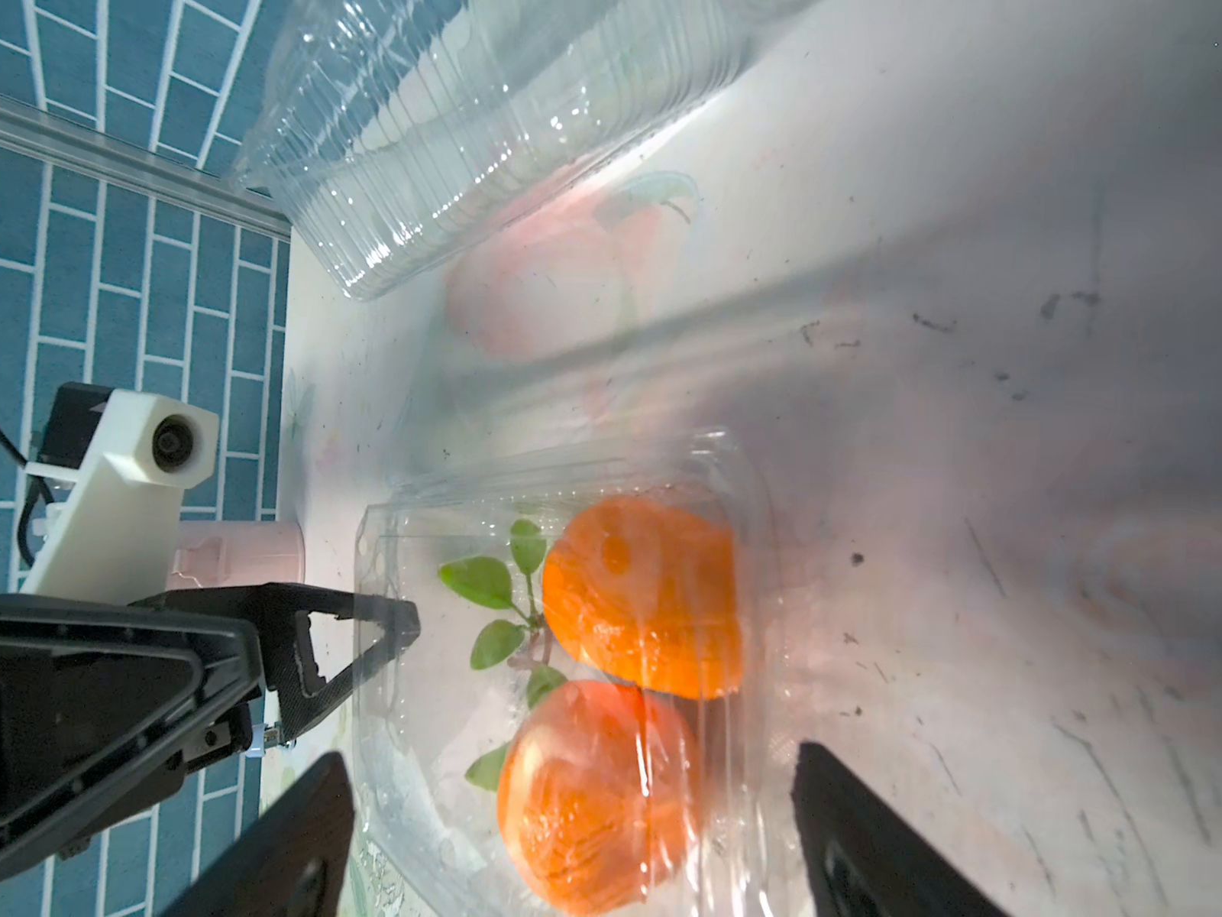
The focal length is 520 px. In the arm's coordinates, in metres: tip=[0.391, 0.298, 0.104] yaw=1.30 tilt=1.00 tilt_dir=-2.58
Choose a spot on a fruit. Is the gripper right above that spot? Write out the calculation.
Fruit: at (599, 835)
Going straight down, the gripper lands at: (788, 688)
Offset right in the image ≈ -0.028 m
Offset up in the image ≈ -0.033 m
Image right, in the arm's axes = (cos(yaw), sin(yaw)) = (cos(1.30), sin(1.30)) = (0.267, 0.964)
Image up, in the arm's axes = (-sin(yaw), cos(yaw)) = (-0.964, 0.267)
Move = offset right × image right + offset up × image up = -0.028 × (0.267, 0.964) + (-0.033) × (-0.964, 0.267) = (0.024, -0.036) m
Target = tip + move = (0.391, 0.298) + (0.024, -0.036) = (0.415, 0.262) m
Distance to move = √(0.024² + (-0.036)²) = 0.043 m
Lined up (within 0.02 m)? 0.043 ≥ 0.02, so no
